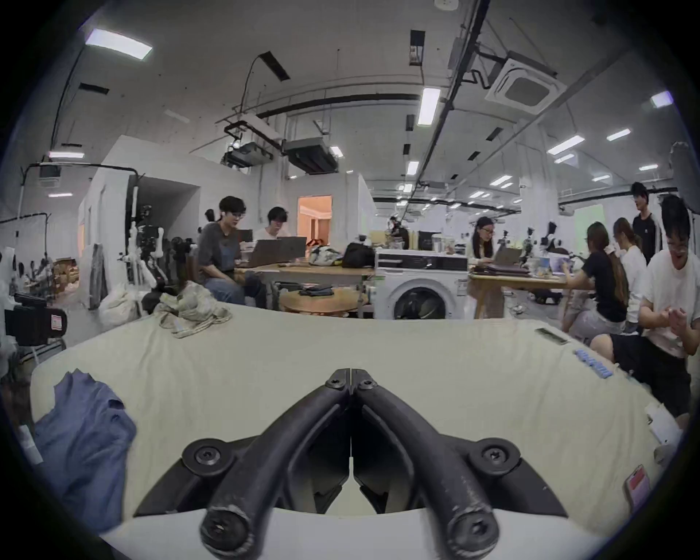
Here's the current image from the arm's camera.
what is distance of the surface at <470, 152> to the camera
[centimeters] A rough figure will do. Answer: 627 centimeters
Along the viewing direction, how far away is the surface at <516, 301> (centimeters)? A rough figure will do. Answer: 299 centimeters
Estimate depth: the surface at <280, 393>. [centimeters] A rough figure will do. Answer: 40 centimeters
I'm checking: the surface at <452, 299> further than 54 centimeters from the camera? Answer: Yep
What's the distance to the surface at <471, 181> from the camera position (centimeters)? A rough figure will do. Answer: 676 centimeters
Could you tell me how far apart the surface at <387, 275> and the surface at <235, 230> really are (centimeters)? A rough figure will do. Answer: 136 centimeters
